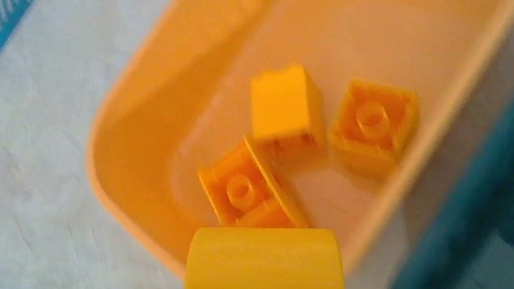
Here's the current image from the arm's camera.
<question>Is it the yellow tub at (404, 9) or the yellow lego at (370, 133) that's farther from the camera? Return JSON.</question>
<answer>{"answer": "yellow tub"}</answer>
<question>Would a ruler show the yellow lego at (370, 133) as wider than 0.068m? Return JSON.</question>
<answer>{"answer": false}</answer>
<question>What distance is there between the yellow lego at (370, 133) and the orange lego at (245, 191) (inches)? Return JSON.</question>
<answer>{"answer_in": 2.6}</answer>
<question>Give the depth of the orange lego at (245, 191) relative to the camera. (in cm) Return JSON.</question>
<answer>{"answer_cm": 20.0}</answer>
